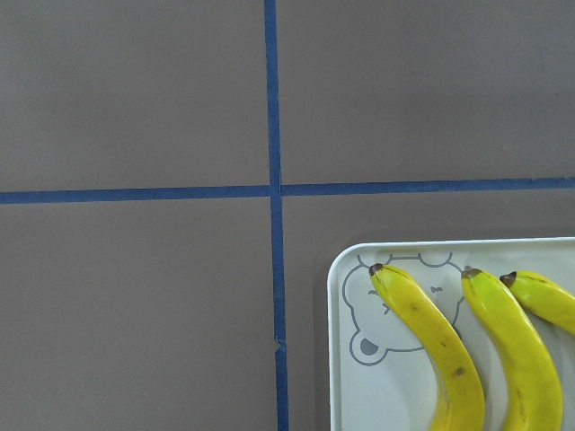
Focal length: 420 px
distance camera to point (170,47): 35 centimeters.
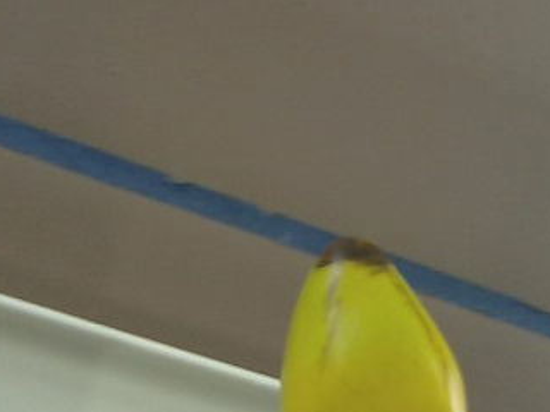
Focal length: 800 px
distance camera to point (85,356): 25 centimeters.
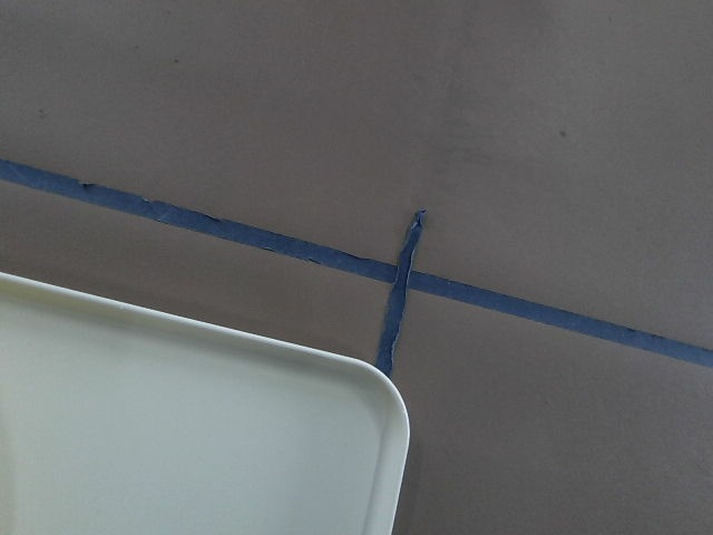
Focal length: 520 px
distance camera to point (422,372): 27 centimeters.
